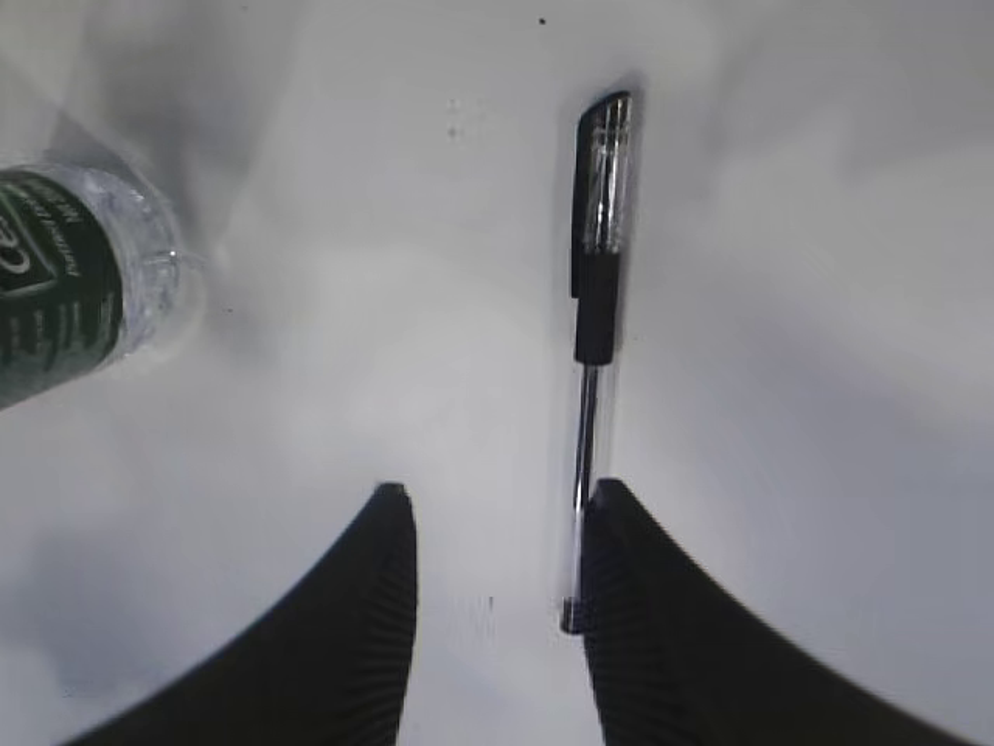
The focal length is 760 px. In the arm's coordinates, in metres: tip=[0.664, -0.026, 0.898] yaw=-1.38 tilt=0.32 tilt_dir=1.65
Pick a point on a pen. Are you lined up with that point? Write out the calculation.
Pen: at (594, 333)
Spot straight below the gripper: (589, 320)
Error right in the image ≈ 0.001 m
Error up in the image ≈ -0.003 m
Image right, in the arm's axes = (cos(yaw), sin(yaw)) = (cos(-1.38), sin(-1.38)) = (0.190, -0.982)
Image up, in the arm's axes = (-sin(yaw), cos(yaw)) = (0.982, 0.190)
Move = error right × image right + error up × image up = 0.001 × (0.190, -0.982) + (-0.003) × (0.982, 0.190) = (-0.003, -0.002) m
Goal = tip + move = (0.664, -0.026) + (-0.003, -0.002) = (0.661, -0.028) m
Distance to move = √((-0.003)² + (-0.002)²) = 0.004 m
Lined up (within 0.02 m)? 0.004 < 0.02, so yes
